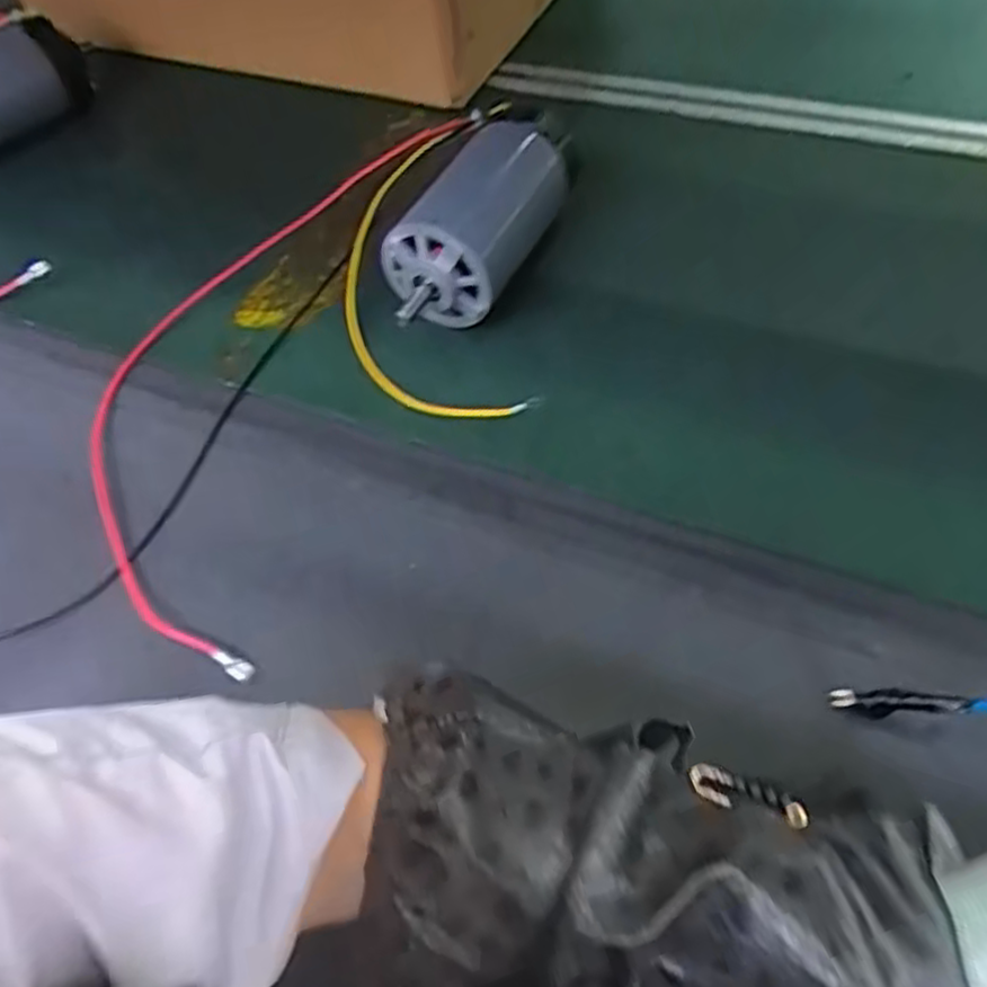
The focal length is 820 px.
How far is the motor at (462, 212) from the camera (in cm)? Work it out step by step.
Endpoints: (541, 123), (403, 320)
Actual span: about 16.7 cm
Span in pixels = sqrt((541 - 403)^2 + (320 - 123)^2) = 241 px
Distance from the camera = focal length * actual span / span in pixels = 820 * 16.7 / 241 = 56.8 cm
